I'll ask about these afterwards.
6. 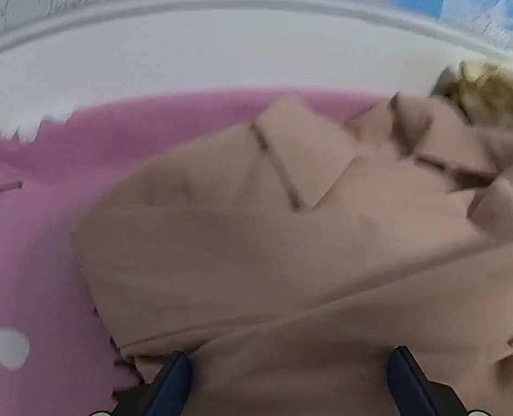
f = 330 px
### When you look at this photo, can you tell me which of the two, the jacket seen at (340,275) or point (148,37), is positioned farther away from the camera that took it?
point (148,37)

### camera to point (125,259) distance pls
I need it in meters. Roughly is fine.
around 0.15 m

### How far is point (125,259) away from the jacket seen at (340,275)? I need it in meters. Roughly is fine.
around 0.10 m

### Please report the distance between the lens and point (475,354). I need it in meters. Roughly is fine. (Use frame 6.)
around 0.10 m

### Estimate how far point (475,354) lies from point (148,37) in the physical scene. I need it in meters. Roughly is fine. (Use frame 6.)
around 0.33 m

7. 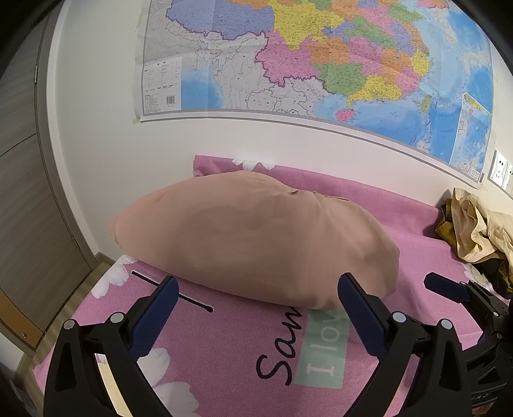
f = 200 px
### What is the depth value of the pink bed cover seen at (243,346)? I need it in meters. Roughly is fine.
around 0.16 m

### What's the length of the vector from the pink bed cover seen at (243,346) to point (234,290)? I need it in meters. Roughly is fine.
around 0.06 m

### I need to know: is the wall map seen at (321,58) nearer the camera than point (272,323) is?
no

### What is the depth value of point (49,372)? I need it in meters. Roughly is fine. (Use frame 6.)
around 0.12 m

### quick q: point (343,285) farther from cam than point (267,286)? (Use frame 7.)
no

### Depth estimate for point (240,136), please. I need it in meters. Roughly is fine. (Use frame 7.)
around 0.38 m

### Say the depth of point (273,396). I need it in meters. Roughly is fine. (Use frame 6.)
around 0.10 m

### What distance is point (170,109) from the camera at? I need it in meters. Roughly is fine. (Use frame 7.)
around 0.38 m

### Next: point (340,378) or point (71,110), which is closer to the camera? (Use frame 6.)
point (340,378)

